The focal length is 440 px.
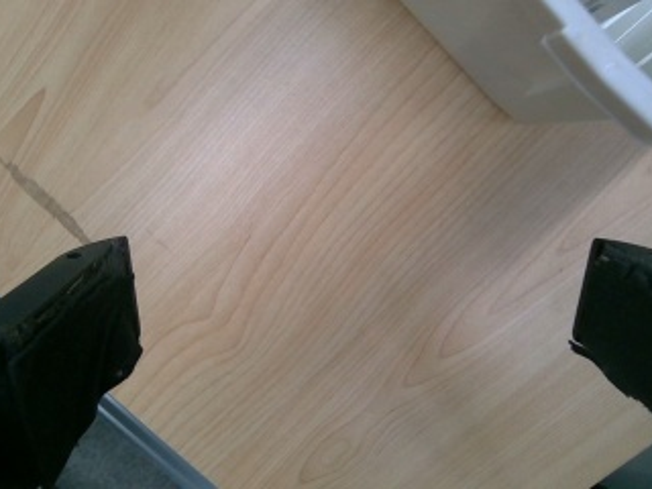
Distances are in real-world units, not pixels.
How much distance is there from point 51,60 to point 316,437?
27.7 cm

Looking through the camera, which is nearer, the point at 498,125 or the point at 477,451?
the point at 498,125

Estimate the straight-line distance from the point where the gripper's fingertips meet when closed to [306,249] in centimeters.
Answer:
14.5

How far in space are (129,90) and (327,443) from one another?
244 mm

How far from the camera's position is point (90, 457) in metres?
1.17

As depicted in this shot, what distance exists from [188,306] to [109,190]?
0.08 m

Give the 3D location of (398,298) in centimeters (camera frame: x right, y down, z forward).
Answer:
(4.2, 3.1, 25.9)

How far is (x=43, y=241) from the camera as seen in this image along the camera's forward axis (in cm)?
26.7

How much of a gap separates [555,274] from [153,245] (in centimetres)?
23.2

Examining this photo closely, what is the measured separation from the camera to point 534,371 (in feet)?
0.86

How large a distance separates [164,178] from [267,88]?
0.08 metres

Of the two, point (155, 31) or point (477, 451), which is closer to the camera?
point (155, 31)

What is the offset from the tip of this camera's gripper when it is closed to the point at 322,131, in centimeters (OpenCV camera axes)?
(-0.8, -6.9, 13.0)

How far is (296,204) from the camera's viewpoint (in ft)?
0.83

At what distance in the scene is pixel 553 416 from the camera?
26.7 cm

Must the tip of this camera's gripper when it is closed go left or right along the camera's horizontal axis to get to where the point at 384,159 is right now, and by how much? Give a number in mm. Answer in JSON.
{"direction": "right", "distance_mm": 26}

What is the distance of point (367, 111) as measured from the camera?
239 mm

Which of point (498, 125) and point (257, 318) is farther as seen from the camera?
point (257, 318)

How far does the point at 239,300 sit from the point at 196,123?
0.349 ft

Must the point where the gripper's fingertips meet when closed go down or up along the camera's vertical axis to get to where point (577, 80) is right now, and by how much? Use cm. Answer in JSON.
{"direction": "up", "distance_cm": 5.0}

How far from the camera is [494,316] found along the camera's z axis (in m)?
0.26

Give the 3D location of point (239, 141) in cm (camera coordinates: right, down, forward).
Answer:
(-4.9, -5.8, 24.7)

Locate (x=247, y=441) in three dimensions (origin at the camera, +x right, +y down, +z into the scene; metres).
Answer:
(-0.051, 0.128, 0.284)

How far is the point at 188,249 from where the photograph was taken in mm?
261

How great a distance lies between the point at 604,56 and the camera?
0.11 meters
